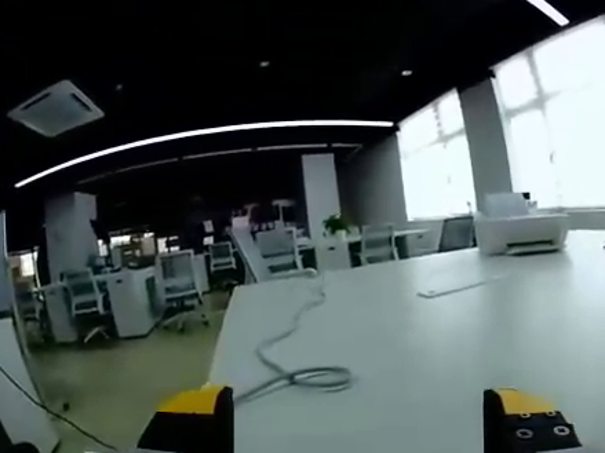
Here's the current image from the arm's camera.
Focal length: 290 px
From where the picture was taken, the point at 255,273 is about 133.9 cm away.
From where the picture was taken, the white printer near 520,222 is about 93.4 cm away.
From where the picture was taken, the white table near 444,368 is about 27.1 cm away.
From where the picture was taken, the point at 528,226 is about 91.6 cm away.
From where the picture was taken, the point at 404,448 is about 16.3 cm away.
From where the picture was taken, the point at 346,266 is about 328.6 cm away.
